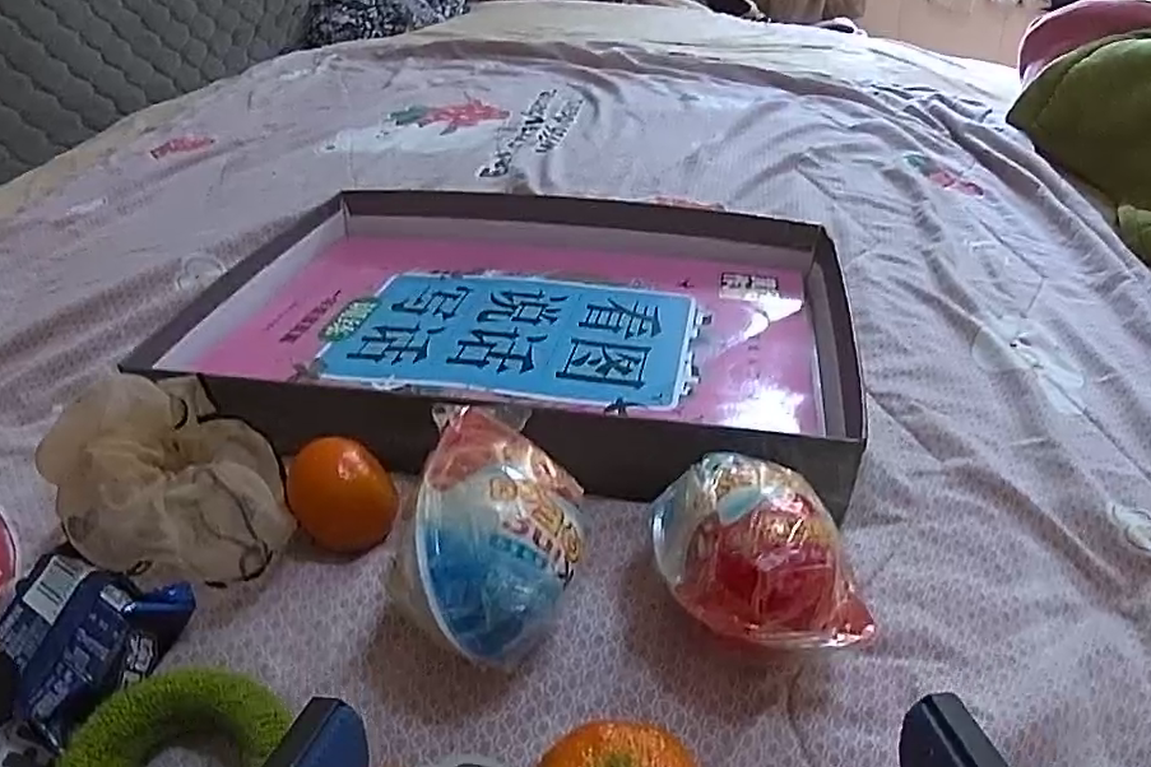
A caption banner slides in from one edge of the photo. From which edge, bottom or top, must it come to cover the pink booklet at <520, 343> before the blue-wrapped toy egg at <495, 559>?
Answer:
Top
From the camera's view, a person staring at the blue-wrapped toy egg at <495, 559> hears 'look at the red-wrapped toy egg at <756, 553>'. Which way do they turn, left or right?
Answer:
Right
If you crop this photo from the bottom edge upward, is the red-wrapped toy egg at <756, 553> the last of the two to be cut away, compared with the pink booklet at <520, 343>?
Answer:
No
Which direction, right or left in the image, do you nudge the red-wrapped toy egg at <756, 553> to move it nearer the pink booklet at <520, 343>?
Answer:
Left
